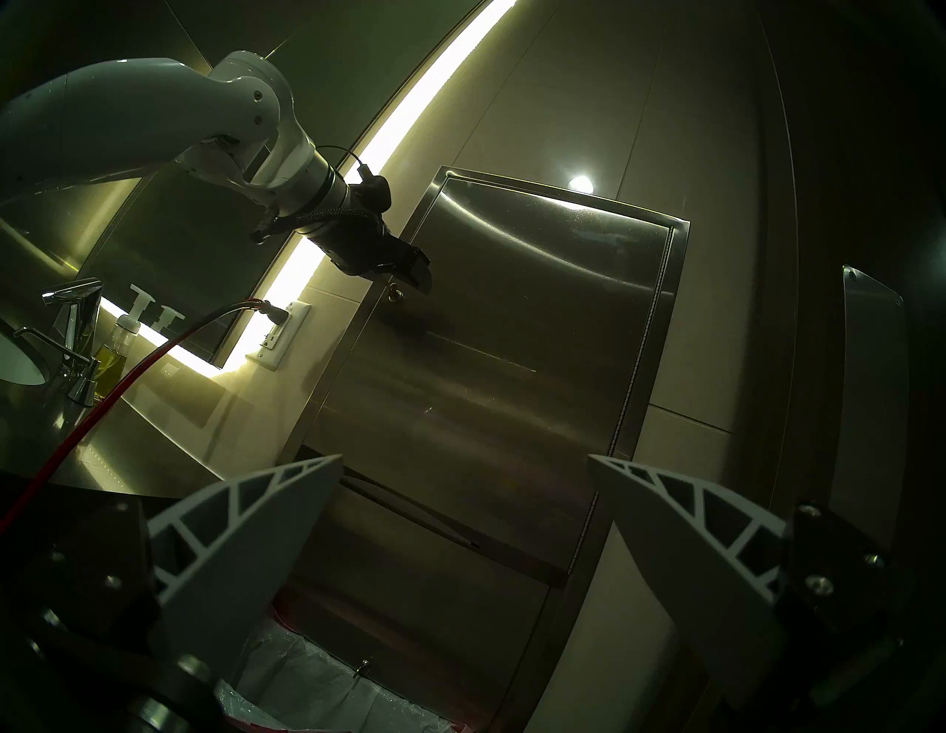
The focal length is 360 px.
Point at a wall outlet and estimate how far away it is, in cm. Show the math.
Location: (271, 352)
Edge pixels: (260, 365), (296, 301)
Size in pixels = sqrt((296 - 260)^2 + (365 - 301)^2) = 73 px
Physical size ≈ 12.0 cm
Depth = focal length * physical size / size in pixels = 360 * 12.0 / 73 = 59.2 cm
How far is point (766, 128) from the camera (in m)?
0.573
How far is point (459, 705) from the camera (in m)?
0.386
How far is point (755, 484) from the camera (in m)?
0.389
